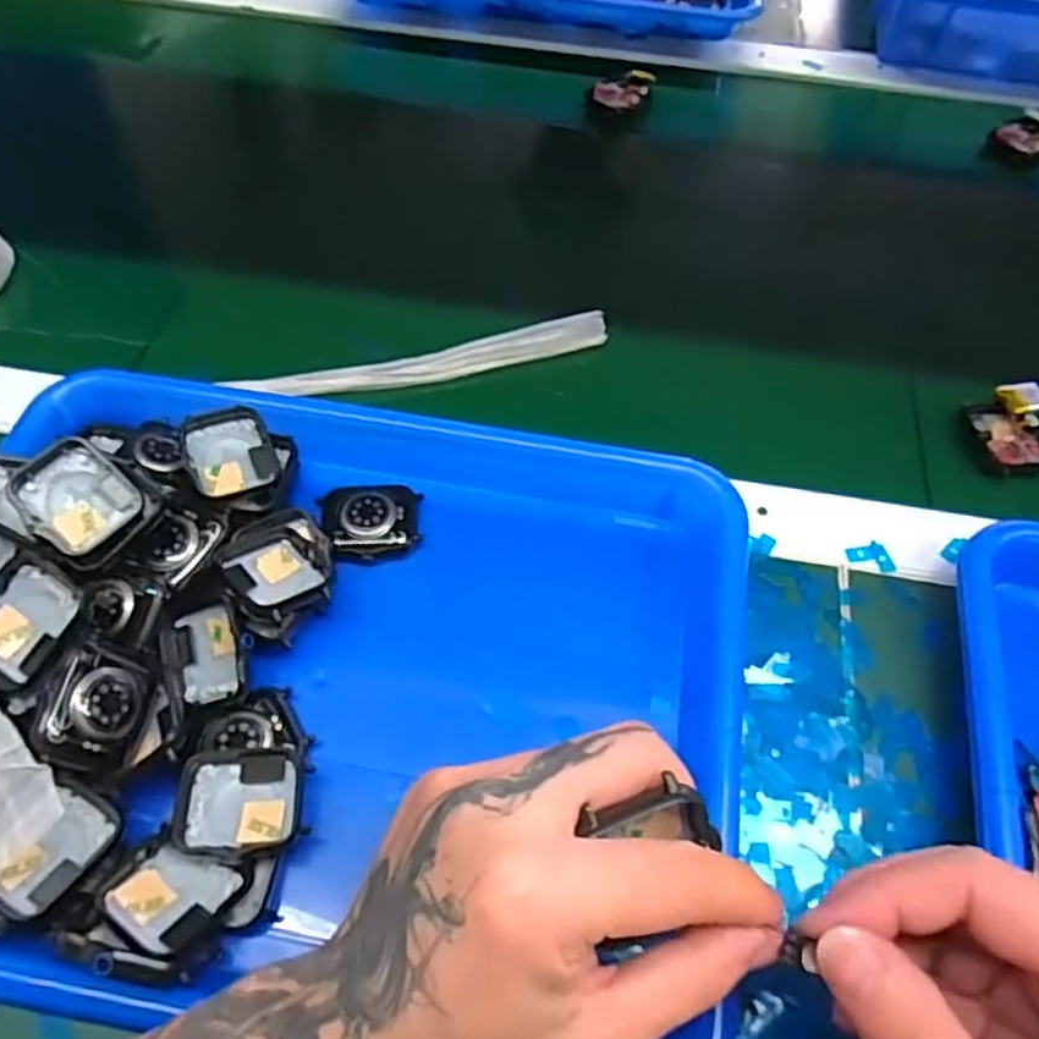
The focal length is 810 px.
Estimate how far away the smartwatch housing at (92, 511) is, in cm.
32.6
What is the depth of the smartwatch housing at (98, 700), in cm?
29.0
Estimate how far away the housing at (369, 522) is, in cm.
37.1
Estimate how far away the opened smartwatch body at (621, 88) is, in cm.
58.4
